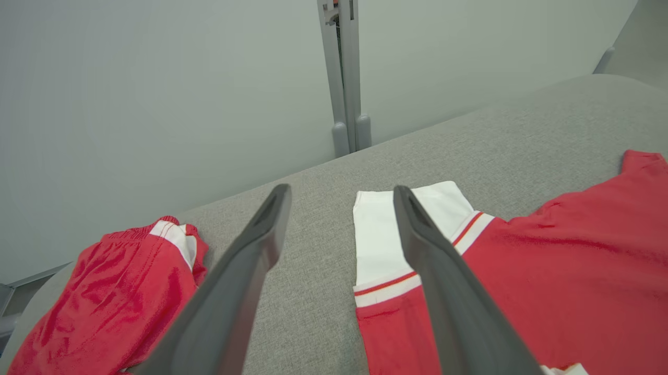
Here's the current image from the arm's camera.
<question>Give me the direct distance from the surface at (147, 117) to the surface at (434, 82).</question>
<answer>It comes to 670 mm.</answer>
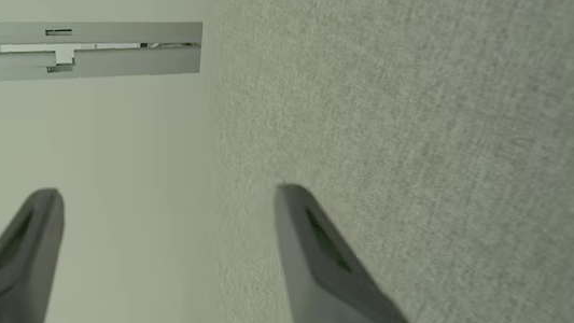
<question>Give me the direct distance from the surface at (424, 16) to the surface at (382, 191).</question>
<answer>It comes to 59 mm.</answer>
